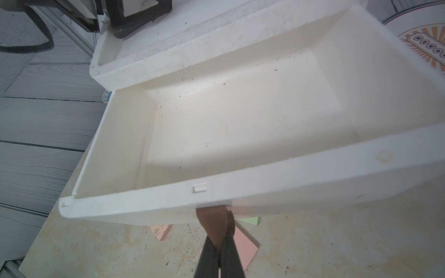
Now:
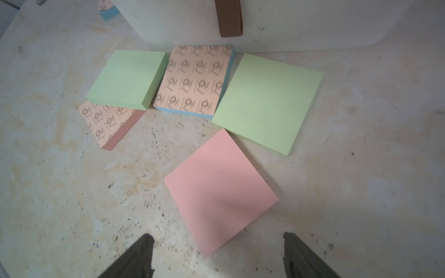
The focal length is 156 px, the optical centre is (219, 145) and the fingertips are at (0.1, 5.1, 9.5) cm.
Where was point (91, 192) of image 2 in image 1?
[155, 270]
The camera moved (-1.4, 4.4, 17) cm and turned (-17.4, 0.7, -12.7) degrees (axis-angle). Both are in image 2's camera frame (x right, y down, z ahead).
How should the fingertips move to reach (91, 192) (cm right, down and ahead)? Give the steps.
In image 1: (155, 270)
Lens distortion: small
Corrected for the turn = (155, 270) rotated by (17.4, -0.7, 12.7) degrees = (145, 193)
Parallax in x = 145 - 91 = 54 px
Pixels from centre = 145 - 219 = -74 px
Depth = (focal length * move right - pixels from centre * move ahead) / parallax = (156 * (-1.4) - (-74) * 17) / 54 = (-218.4 - (-1258)) / 54 = 1039.6 / 54 = 19.3 cm
Right of the camera ~ -15.9 cm
Down from the camera ~ 5.4 cm
Offset = (right, down, depth) - fingertips = (-15.9, 5.4, 19.3) - (0.1, 5.1, 9.5) = (-16.0, 0.3, 9.8) cm
Between the fingers? no
